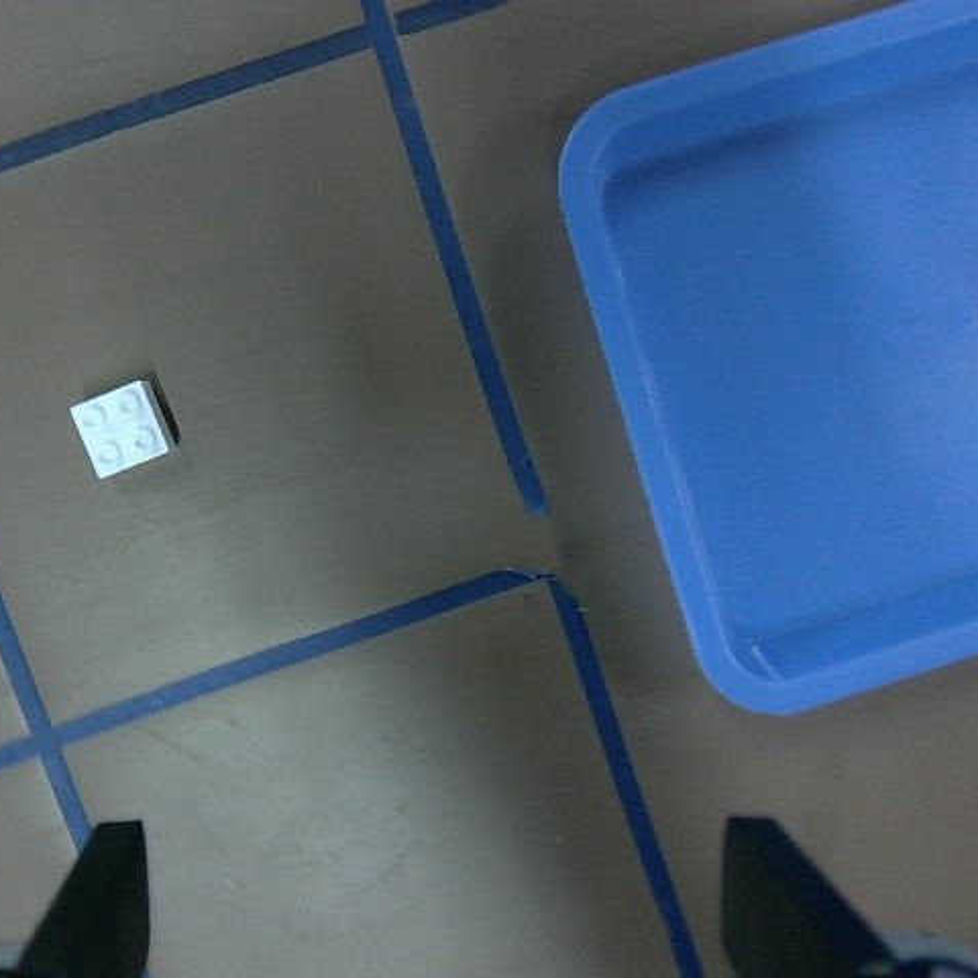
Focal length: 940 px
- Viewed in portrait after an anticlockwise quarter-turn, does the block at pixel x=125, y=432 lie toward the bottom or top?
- Bottom.
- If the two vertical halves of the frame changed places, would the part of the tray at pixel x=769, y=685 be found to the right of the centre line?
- No.
